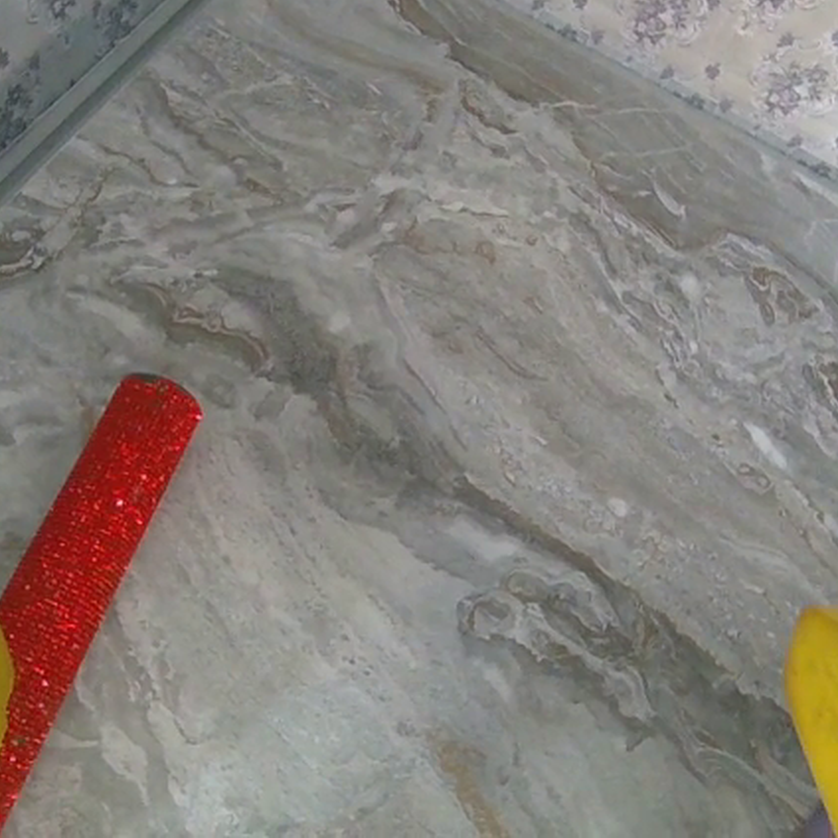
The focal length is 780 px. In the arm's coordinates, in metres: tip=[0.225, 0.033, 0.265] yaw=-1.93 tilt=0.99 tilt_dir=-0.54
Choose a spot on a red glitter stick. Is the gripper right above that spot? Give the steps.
Red glitter stick: pixel (87, 552)
Going straight down, the gripper lands at: (223, 760)
Error right in the picture ~ -0.062 m
Error up in the picture ~ 0.069 m
Picture right, in the arm's axes = (cos(yaw), sin(yaw)) = (cos(-1.93), sin(-1.93)) = (-0.352, -0.936)
Picture up, in the arm's axes = (-sin(yaw), cos(yaw)) = (0.936, -0.352)
Move = error right * picture right + error up * picture up = -0.062 * (-0.352, -0.936) + 0.069 * (0.936, -0.352) = (0.086, 0.034) m
Target = tip + move = (0.225, 0.033) + (0.086, 0.034) = (0.311, 0.067) m
Length of the move = sqrt(0.086**2 + 0.034**2) = 0.092 m
Lined up (within 0.02 m)? 0.092 >= 0.02, so no
